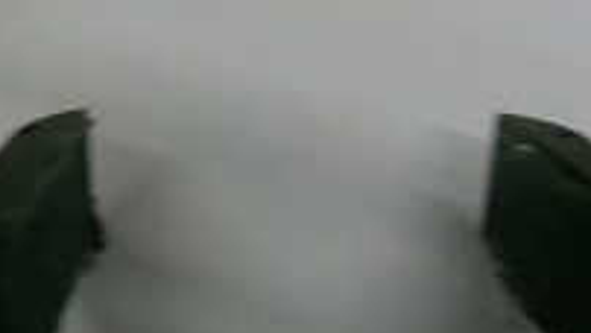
Query: Depth check: which is nearer the camera, the spot at pixel (323, 302) or the spot at pixel (569, 252)?
Result: the spot at pixel (569, 252)
Query: How far away from the viewer does the spot at pixel (416, 92) sit? Roughly is fine. Say it as you would aloud.
Result: five inches
Query: How far away does the spot at pixel (443, 30) sit from the point where this was shot? Roughly is fine. Say it as you would aloud.
Result: five inches
